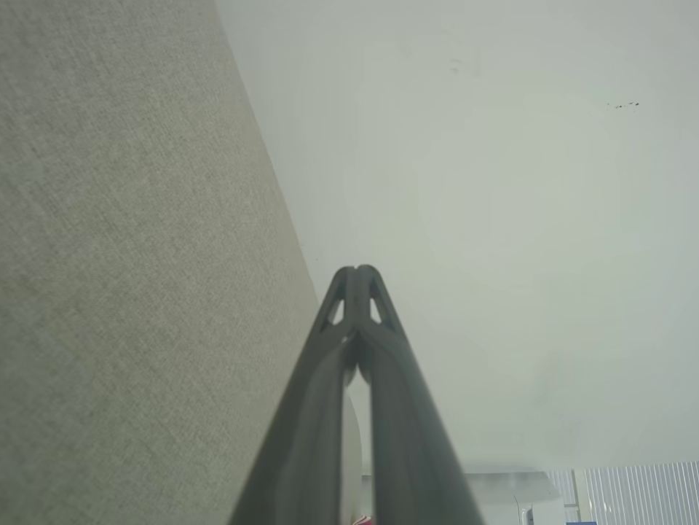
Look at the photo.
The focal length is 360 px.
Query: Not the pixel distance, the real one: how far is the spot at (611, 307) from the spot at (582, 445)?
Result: 544 mm
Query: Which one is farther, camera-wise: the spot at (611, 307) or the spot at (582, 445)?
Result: The spot at (582, 445)
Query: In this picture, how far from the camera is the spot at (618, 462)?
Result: 999 mm
